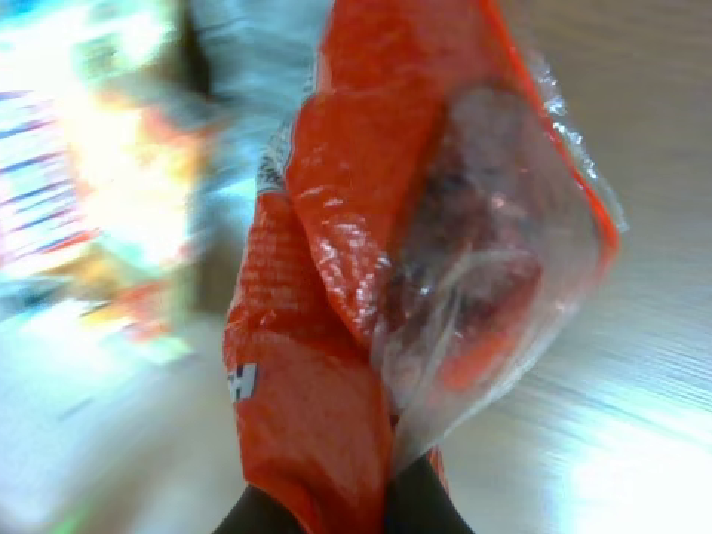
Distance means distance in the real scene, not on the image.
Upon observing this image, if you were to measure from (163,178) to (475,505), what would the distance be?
239 millimetres

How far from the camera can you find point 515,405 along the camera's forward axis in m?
0.249

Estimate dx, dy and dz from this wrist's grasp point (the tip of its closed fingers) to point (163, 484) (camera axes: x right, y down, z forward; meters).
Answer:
(-0.131, 0.117, 0.236)

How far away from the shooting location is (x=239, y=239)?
25.9 cm

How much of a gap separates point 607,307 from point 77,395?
330 mm

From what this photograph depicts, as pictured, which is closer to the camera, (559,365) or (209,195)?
(209,195)

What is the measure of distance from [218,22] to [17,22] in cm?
7.5

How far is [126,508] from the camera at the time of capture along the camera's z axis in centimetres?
34.8

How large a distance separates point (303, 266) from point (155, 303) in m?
0.196

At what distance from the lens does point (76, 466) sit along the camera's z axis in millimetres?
347

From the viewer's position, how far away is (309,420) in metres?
0.063

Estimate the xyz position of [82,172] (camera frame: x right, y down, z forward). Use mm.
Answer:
(-121, -41, 208)

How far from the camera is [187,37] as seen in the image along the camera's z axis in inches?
7.94

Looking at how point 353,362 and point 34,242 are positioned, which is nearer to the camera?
point 353,362

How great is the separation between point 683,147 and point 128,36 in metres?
0.232

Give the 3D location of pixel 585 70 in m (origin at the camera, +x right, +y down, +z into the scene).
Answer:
(0.094, -0.081, 0.198)

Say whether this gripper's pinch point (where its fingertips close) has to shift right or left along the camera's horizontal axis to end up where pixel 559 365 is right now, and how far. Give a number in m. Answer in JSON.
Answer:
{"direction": "right", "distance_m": 0.102}

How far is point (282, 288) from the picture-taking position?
0.076 meters

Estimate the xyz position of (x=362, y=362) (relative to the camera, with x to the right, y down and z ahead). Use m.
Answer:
(0.001, 0.014, 0.070)

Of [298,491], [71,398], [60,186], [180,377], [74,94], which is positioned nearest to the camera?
[298,491]

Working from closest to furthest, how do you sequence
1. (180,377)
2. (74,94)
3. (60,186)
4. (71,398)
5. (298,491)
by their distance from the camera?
(298,491) < (74,94) < (60,186) < (180,377) < (71,398)

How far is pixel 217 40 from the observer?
0.192m

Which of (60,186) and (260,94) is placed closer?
(260,94)

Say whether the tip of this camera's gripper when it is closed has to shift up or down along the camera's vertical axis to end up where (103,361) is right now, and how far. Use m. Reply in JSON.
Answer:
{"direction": "down", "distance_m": 0.027}

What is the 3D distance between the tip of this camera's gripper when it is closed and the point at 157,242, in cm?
15.6

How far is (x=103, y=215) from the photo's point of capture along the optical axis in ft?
0.717

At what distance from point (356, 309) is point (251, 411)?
0.022m
